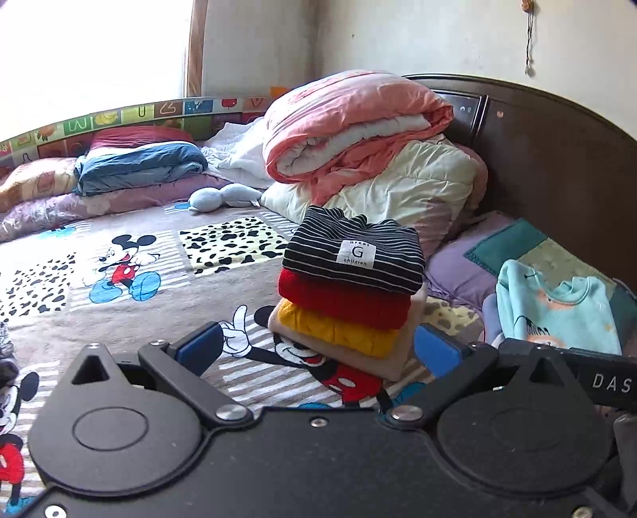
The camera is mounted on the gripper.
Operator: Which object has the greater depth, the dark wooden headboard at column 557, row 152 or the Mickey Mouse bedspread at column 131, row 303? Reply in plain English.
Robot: The dark wooden headboard.
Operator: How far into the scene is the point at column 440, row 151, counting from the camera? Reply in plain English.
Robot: 741 millimeters from the camera.
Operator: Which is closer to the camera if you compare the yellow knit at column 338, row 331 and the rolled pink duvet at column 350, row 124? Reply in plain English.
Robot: I'd say the yellow knit.
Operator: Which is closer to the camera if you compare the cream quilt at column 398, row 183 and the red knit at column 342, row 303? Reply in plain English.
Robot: The red knit.
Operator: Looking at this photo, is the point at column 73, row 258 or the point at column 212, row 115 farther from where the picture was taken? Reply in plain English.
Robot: The point at column 212, row 115 is the farther one.
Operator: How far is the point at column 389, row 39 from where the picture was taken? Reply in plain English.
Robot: 1113 millimeters.
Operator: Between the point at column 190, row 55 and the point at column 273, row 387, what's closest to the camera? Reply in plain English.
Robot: The point at column 273, row 387 is in front.
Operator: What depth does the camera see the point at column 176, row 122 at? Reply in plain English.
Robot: 1335 millimeters, roughly.
